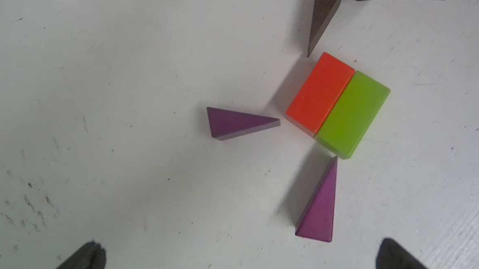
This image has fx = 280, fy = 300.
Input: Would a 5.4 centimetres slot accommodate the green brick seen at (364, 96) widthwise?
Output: yes
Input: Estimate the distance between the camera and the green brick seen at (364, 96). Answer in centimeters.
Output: approximately 21.6 centimetres
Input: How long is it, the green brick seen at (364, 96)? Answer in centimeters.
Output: approximately 6.2 centimetres
